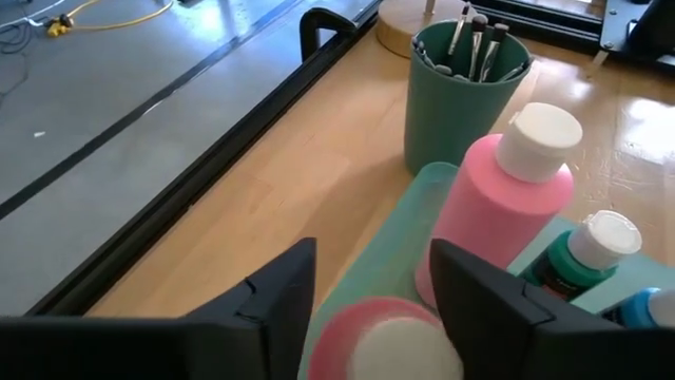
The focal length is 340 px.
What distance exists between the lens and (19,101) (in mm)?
1699

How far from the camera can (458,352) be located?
0.280 ft

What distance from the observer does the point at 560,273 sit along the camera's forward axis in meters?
0.20

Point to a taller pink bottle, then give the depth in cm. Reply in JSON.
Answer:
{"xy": [496, 206], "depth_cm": 15.0}

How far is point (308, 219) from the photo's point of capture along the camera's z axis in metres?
0.30

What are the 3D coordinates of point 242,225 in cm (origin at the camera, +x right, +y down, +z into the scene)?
(-8.6, 2.8, 29.9)

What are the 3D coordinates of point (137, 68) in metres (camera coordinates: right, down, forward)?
(-1.138, -0.703, 1.896)

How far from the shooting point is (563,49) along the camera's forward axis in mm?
484

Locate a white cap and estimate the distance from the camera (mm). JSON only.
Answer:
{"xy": [385, 343], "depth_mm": 80}

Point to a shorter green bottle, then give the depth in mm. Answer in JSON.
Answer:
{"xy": [585, 253], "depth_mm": 187}

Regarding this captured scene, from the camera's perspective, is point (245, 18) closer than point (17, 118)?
No

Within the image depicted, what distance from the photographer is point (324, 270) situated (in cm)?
27.4

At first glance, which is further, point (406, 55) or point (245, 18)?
point (245, 18)

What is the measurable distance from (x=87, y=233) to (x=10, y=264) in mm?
241

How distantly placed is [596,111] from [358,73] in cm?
28.8

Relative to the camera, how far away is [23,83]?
5.869 ft

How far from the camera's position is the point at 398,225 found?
29.8cm

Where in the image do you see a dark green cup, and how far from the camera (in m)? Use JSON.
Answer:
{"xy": [463, 90], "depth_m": 0.227}

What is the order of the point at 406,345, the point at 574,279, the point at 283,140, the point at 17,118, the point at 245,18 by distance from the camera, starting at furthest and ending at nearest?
the point at 245,18 > the point at 17,118 > the point at 283,140 > the point at 574,279 > the point at 406,345

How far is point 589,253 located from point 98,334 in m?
0.22

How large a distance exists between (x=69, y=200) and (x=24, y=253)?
24.0 cm
